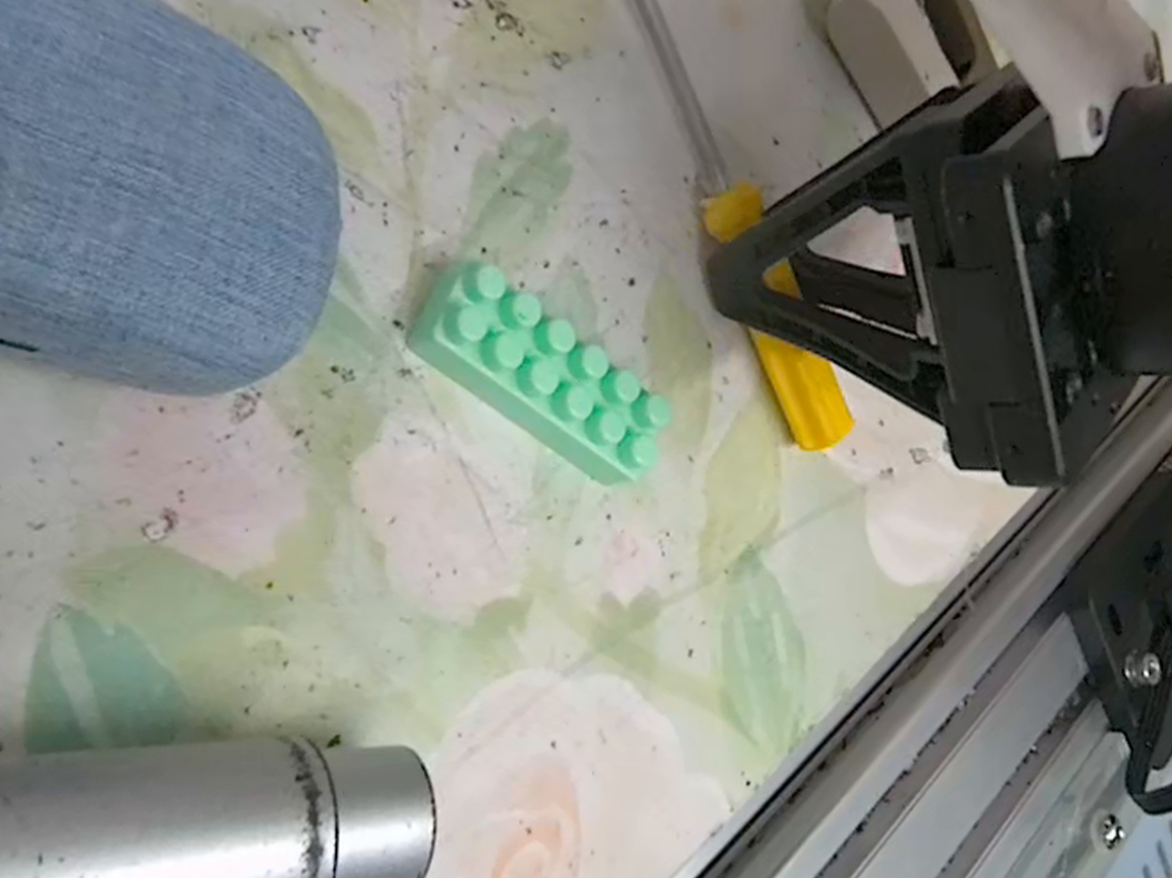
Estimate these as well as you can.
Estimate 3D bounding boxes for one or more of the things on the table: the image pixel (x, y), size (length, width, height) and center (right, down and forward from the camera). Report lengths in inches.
1. green toy brick: [480, 331]; [2.2, 0.8, 0.6]; [-0.4, -0.5, 10.4] in

